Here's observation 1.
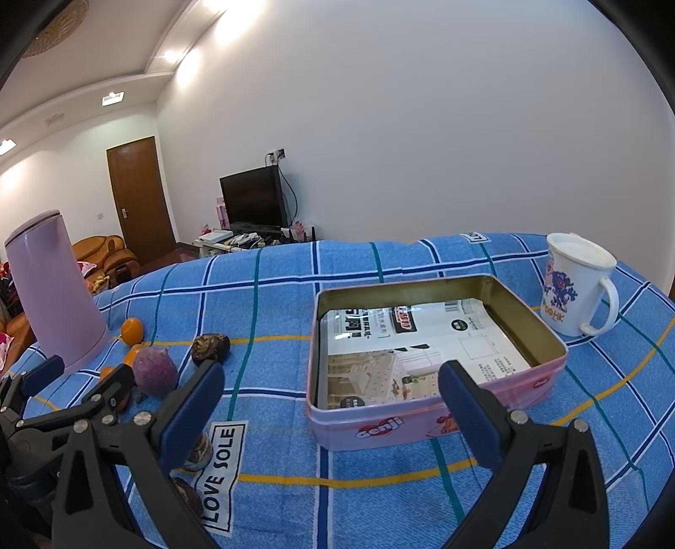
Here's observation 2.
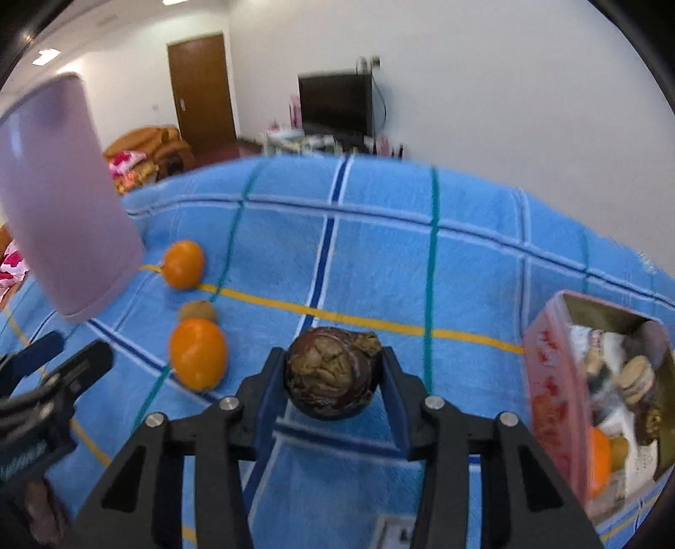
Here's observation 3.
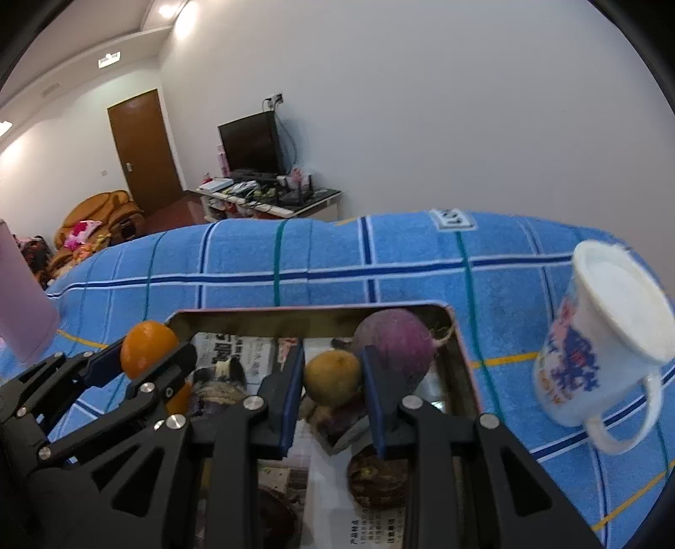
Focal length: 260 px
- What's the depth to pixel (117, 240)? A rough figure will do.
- 231 centimetres
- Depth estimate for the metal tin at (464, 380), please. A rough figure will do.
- 12 centimetres
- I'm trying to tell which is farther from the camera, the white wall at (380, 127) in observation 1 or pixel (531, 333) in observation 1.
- the white wall at (380, 127) in observation 1
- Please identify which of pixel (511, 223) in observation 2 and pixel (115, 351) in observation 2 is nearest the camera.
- pixel (115, 351) in observation 2
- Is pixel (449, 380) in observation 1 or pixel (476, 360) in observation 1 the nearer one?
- pixel (449, 380) in observation 1
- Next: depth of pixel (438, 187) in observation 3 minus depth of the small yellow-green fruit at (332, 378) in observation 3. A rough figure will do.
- 92 centimetres
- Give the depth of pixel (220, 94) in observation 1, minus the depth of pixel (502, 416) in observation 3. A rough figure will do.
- 164 centimetres
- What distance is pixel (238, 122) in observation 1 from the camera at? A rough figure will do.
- 179 centimetres
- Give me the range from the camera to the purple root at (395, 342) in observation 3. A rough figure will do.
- 13 centimetres
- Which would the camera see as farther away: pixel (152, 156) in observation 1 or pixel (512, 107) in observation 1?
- pixel (152, 156) in observation 1
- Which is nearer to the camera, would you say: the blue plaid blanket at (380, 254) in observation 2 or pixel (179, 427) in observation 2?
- pixel (179, 427) in observation 2
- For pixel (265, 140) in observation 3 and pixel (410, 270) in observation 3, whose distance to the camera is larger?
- pixel (265, 140) in observation 3
